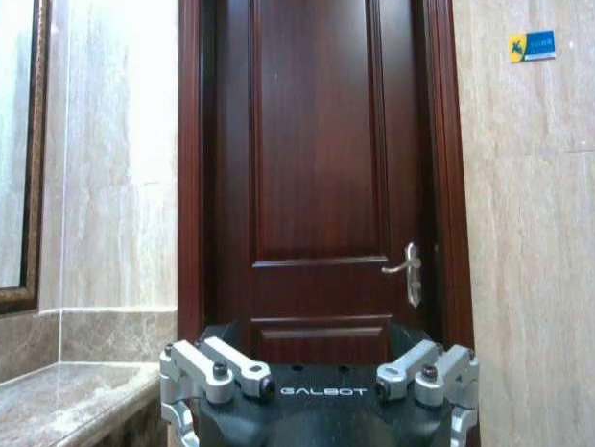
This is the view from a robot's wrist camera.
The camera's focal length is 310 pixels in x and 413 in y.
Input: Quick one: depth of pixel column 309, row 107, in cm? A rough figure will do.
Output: 106cm.
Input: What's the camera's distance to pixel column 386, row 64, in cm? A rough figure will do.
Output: 104cm.
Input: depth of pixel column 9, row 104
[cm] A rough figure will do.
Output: 95cm.
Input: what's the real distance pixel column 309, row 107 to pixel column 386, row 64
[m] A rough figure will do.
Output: 0.28m.
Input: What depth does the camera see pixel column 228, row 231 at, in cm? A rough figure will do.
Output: 103cm.
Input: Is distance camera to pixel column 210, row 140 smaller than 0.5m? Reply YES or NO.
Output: NO.
